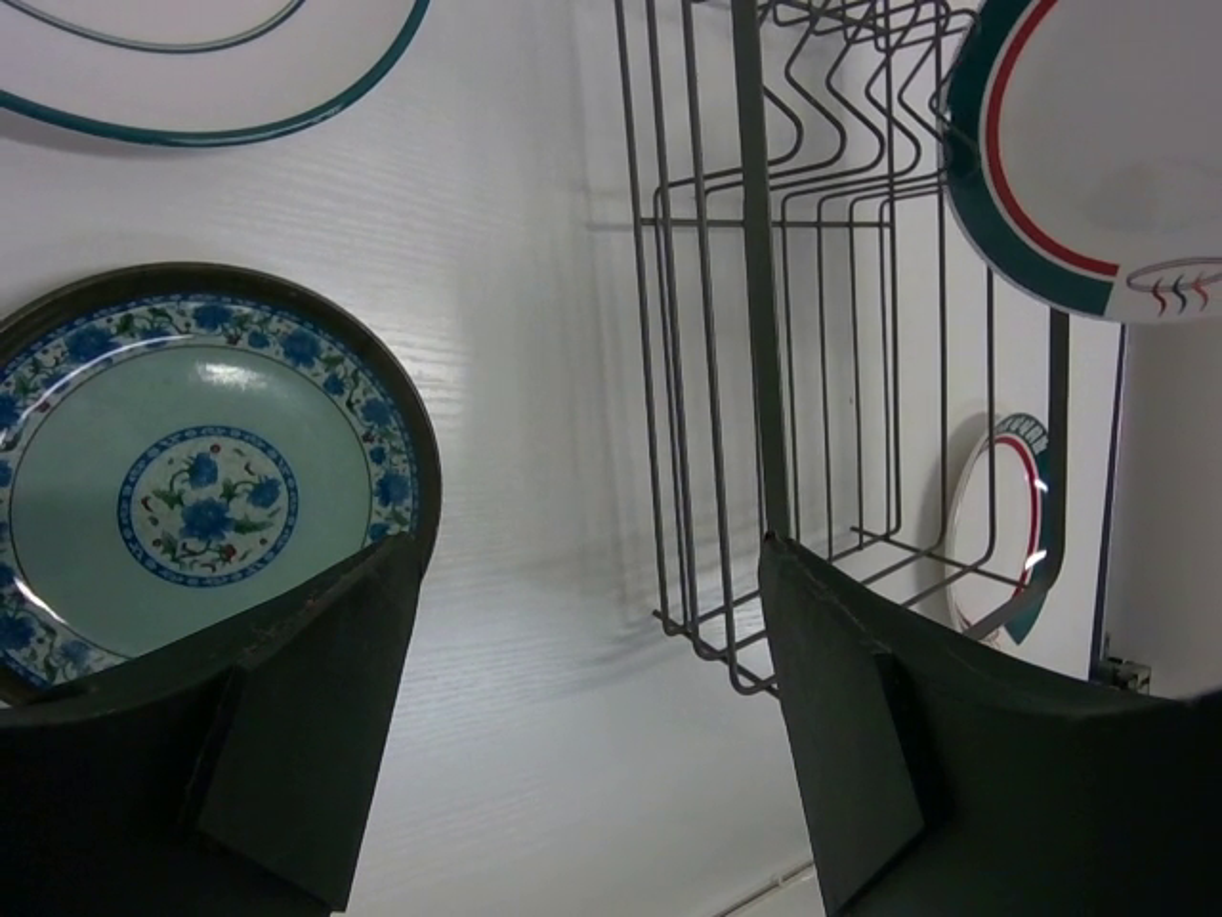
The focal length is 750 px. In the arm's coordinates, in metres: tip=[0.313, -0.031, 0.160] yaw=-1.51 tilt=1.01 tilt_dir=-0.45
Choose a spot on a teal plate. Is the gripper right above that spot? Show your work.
Teal plate: pixel (214, 434)
Going straight down, the gripper lands at: (334, 500)
Gap right in the picture ≈ -0.039 m
Gap up in the picture ≈ 0.023 m
Picture right, in the arm's axes = (cos(yaw), sin(yaw)) = (cos(-1.51), sin(-1.51)) = (0.061, -0.998)
Picture up, in the arm's axes = (-sin(yaw), cos(yaw)) = (0.998, 0.061)
Move = gap right × picture right + gap up × picture up = -0.039 × (0.061, -0.998) + 0.023 × (0.998, 0.061) = (0.021, 0.040) m
Target = tip + move = (0.313, -0.031) + (0.021, 0.040) = (0.334, 0.009) m
Distance to move = √(0.021² + 0.040²) = 0.045 m
Lined up (within 0.02 m)? 0.045 ≥ 0.02, so no
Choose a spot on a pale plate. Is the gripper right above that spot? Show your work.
Pale plate: pixel (142, 71)
Going straight down, the gripper lands at: (334, 500)
Gap right in the picture ≈ -0.057 m
Gap up in the picture ≈ 0.134 m
Picture right, in the arm's axes = (cos(yaw), sin(yaw)) = (cos(-1.51), sin(-1.51)) = (0.061, -0.998)
Picture up, in the arm's axes = (-sin(yaw), cos(yaw)) = (0.998, 0.061)
Move = gap right × picture right + gap up × picture up = -0.057 × (0.061, -0.998) + 0.134 × (0.998, 0.061) = (0.130, 0.065) m
Target = tip + move = (0.313, -0.031) + (0.130, 0.065) = (0.443, 0.034) m
Distance to move = √(0.130² + 0.065²) = 0.145 m
Lined up (within 0.02 m)? 0.145 ≥ 0.02, so no
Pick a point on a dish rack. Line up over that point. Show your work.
Dish rack: pixel (833, 348)
Going straight down, the gripper lands at: (334, 500)
Gap right in the picture ≈ 0.300 m
Gap up in the picture ≈ 0.072 m
Picture right, in the arm's axes = (cos(yaw), sin(yaw)) = (cos(-1.51), sin(-1.51)) = (0.061, -0.998)
Picture up, in the arm's axes = (-sin(yaw), cos(yaw)) = (0.998, 0.061)
Move = gap right × picture right + gap up × picture up = 0.300 × (0.061, -0.998) + 0.072 × (0.998, 0.061) = (0.090, -0.295) m
Target = tip + move = (0.313, -0.031) + (0.090, -0.295) = (0.403, -0.326) m
Distance to move = √(0.090² + (-0.295)²) = 0.308 m
Lined up before the move (within 0.02 m)? 0.308 ≥ 0.02, so no
